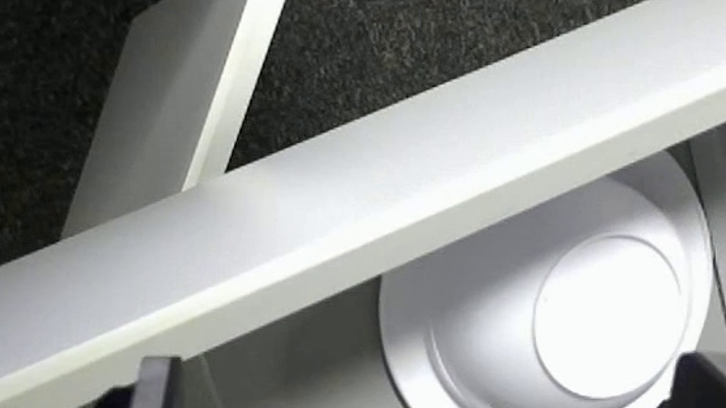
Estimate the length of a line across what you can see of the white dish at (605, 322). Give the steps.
Actual size ≈ 16.2 cm
Opposite edges: (404, 402), (711, 263)
Size in pixels = √((711 − 404)² + (402 − 263)²) = 337 px
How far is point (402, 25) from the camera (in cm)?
110.0
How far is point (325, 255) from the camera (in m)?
0.24
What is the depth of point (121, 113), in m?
0.75
